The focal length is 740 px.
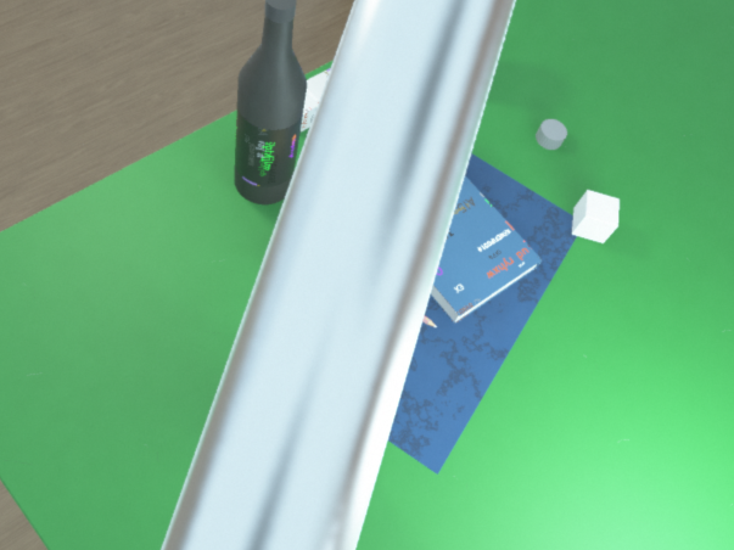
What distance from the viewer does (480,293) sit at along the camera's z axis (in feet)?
3.046

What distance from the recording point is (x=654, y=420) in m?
0.914

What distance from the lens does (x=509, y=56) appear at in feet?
3.872

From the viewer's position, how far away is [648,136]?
114.9cm

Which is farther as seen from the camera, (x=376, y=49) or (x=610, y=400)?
(x=610, y=400)

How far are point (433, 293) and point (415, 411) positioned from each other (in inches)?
6.15

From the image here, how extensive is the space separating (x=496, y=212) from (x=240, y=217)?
0.337 m

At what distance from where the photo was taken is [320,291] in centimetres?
24.5

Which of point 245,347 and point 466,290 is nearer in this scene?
point 245,347

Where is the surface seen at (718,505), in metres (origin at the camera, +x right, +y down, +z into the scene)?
(0.415, 0.272, 0.875)

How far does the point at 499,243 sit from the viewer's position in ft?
3.185

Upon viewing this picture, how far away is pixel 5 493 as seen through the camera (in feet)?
4.898

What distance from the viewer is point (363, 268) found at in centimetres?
24.8

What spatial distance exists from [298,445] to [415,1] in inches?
6.41

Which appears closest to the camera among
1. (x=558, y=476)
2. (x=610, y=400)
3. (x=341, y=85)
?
(x=341, y=85)

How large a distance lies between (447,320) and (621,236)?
0.994 ft

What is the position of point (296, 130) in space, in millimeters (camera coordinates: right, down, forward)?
(-82, -167, 861)

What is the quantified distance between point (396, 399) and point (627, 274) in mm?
831

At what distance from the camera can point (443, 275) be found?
36.69 inches

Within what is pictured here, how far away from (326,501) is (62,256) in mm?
737

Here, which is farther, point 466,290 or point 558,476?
point 466,290

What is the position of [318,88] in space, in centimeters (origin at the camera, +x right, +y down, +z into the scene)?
(-6.7, -25.7, 102.5)

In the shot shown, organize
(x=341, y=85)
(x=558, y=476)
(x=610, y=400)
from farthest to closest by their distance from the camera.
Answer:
(x=610, y=400), (x=558, y=476), (x=341, y=85)
